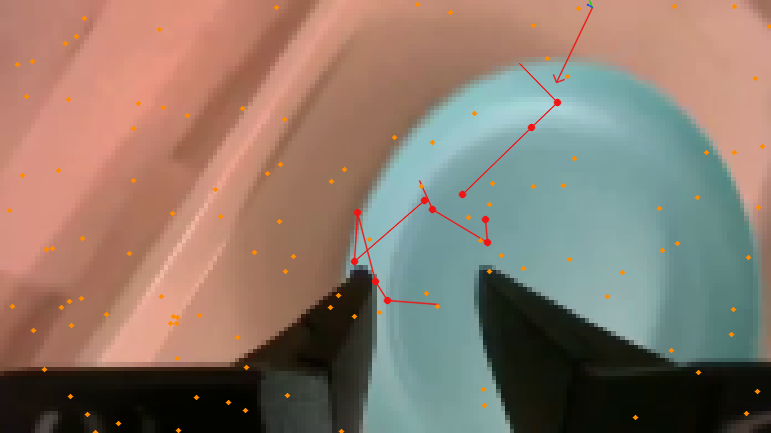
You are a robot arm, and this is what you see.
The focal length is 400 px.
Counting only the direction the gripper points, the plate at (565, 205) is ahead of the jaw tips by 120 mm.
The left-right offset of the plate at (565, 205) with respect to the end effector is 91 mm to the right.
